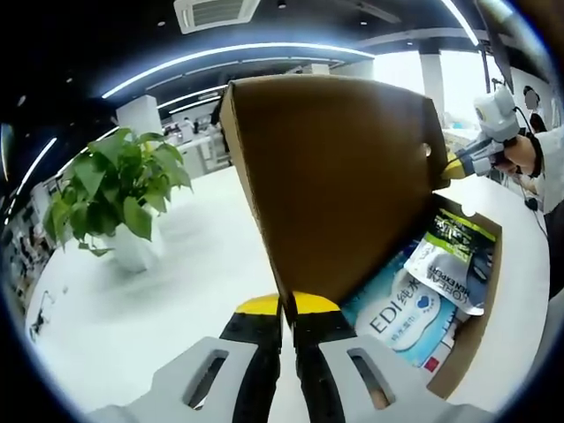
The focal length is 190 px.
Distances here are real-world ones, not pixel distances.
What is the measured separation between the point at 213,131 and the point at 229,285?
2.813m

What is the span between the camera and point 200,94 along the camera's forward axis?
501.1cm

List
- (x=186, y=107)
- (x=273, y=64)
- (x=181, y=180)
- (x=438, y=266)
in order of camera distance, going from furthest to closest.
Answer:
(x=186, y=107)
(x=273, y=64)
(x=181, y=180)
(x=438, y=266)

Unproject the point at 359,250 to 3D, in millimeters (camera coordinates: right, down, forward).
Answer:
(69, 35, 155)

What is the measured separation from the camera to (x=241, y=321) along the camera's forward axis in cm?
7.6

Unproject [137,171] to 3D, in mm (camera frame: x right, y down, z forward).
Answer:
(-271, -73, 267)

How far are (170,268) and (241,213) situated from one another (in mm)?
226

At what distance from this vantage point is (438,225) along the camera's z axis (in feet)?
0.652

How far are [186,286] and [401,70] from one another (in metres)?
5.869

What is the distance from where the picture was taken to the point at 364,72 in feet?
13.465

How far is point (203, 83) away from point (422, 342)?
6.446 m

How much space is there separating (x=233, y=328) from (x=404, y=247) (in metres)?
0.219

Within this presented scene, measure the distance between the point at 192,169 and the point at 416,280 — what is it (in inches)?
119.44

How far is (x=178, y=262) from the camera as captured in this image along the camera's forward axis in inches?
13.36

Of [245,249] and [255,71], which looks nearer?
[245,249]

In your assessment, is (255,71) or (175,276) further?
(255,71)

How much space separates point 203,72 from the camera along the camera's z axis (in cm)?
368.5

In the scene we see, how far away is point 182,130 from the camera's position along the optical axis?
433.2cm

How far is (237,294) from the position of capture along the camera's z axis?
26.1 cm

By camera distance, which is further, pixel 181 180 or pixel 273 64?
pixel 273 64

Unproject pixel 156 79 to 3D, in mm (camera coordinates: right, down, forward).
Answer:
(-3091, -3181, 2856)

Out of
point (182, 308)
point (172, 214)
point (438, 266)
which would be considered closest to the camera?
point (438, 266)

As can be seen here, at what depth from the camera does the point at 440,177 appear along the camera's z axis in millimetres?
227
